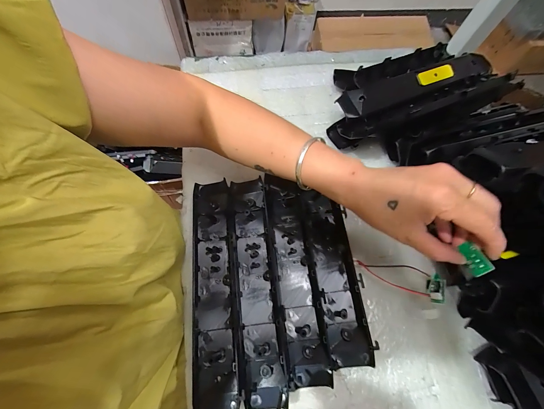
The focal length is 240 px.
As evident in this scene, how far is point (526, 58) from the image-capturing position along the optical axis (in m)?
1.38

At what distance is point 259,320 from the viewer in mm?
303

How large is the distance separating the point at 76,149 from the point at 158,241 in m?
0.10

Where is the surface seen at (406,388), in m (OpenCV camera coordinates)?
(0.159, 0.216, 0.286)

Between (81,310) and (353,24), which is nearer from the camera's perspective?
(81,310)

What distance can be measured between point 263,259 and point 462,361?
274 mm

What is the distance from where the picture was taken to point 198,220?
0.34 m

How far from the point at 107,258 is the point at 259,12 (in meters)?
1.54

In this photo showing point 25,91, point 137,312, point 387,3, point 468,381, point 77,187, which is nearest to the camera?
point 25,91

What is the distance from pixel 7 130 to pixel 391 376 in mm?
410

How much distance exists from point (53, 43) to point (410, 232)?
0.938ft

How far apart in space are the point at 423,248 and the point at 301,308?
6.45 inches

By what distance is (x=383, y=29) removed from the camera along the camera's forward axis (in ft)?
3.99

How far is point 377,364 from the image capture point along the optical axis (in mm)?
294

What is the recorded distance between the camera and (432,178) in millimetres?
187

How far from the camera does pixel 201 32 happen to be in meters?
1.40

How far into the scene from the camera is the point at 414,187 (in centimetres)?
19.2

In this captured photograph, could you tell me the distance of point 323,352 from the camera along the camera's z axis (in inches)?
11.42

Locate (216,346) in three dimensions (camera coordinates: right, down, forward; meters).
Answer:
(-0.066, 0.167, 0.290)

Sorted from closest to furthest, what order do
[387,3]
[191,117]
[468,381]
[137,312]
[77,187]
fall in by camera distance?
1. [77,187]
2. [137,312]
3. [191,117]
4. [468,381]
5. [387,3]

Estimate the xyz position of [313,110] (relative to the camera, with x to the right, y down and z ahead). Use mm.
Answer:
(75, -168, 434)

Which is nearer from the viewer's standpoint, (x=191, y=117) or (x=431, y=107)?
(x=191, y=117)

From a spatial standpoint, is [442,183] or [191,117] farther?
[191,117]
